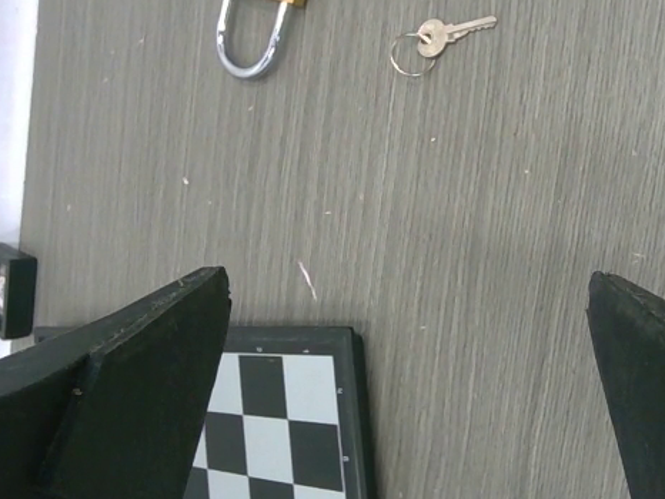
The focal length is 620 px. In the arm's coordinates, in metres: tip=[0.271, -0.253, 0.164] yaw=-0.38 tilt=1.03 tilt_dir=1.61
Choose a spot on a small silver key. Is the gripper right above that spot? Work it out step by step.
Small silver key: at (437, 33)
Going straight down, the gripper lands at: (593, 256)
Gap right in the picture: about -0.076 m
Gap up in the picture: about 0.111 m
Picture right, in the arm's axes = (cos(yaw), sin(yaw)) = (cos(-0.38), sin(-0.38)) = (0.929, -0.371)
Picture up, in the arm's axes = (-sin(yaw), cos(yaw)) = (0.371, 0.929)
Move = gap right * picture right + gap up * picture up = -0.076 * (0.929, -0.371) + 0.111 * (0.371, 0.929) = (-0.029, 0.131) m
Target = tip + move = (0.271, -0.253) + (-0.029, 0.131) = (0.242, -0.122) m
Length of the move = sqrt((-0.029)^2 + 0.131^2) = 0.134 m
Lined up (within 0.02 m)? 0.134 >= 0.02, so no
